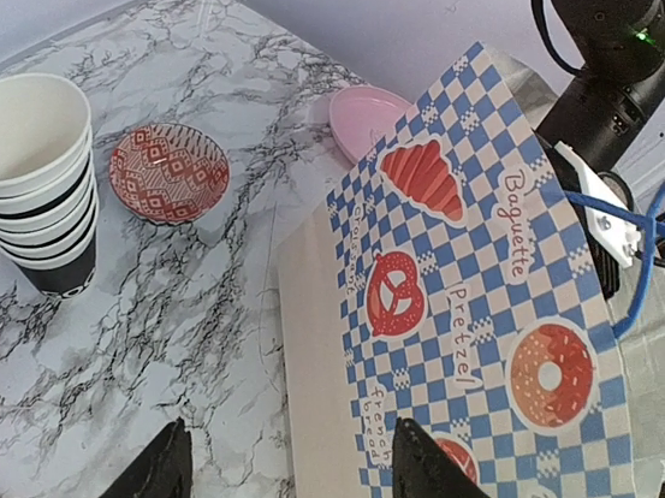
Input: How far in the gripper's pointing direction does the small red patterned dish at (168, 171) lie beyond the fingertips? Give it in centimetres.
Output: 34.8 cm
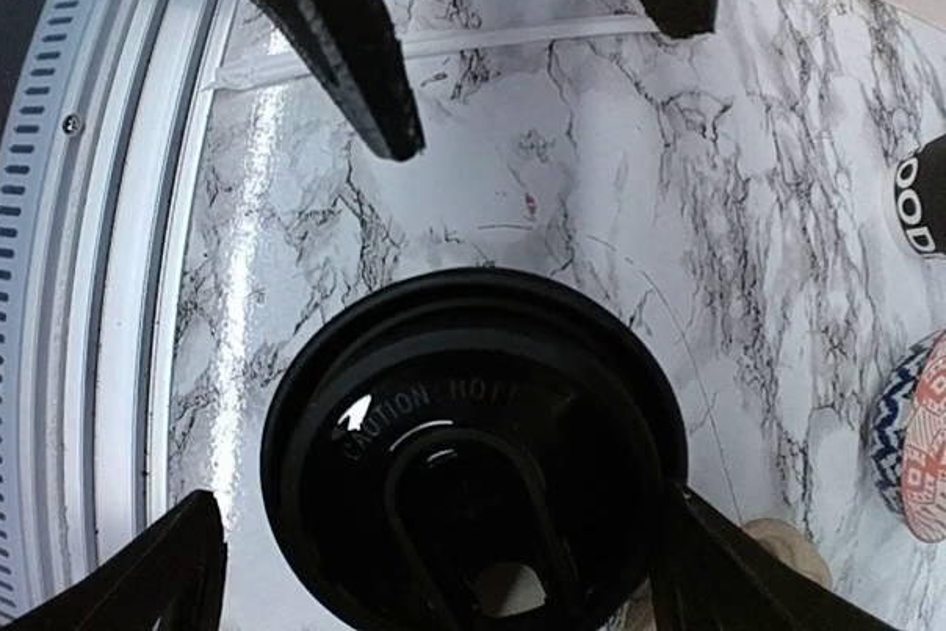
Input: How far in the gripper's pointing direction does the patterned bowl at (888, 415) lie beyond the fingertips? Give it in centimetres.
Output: 7.0 cm
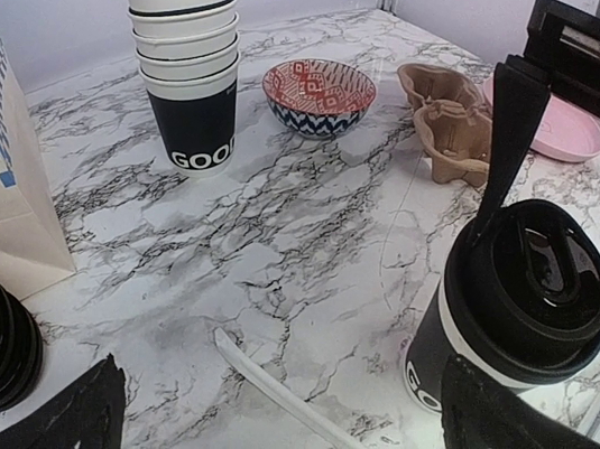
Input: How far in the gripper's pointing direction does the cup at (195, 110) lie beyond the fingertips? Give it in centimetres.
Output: 23.2 cm
